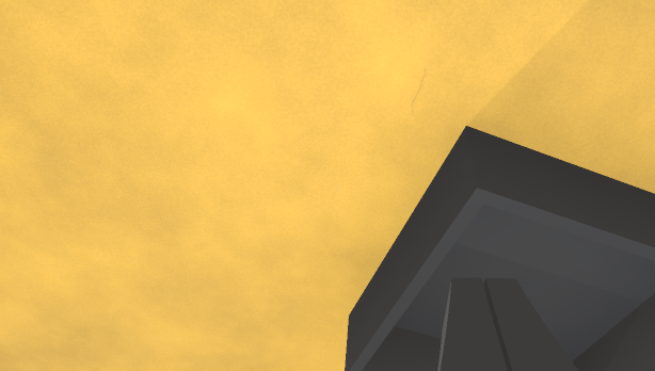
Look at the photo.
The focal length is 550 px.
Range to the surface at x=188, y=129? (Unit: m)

The surface at x=188, y=129 sits about 0.201 meters away.

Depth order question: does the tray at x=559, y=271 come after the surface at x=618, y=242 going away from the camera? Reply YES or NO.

YES

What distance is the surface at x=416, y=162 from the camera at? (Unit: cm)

Depth: 20.0 centimeters.

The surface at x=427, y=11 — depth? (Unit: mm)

Maybe 164 millimeters.

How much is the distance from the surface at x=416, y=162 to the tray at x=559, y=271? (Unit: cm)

That's roughly 8.3 centimeters.

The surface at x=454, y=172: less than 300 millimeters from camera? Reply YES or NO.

YES

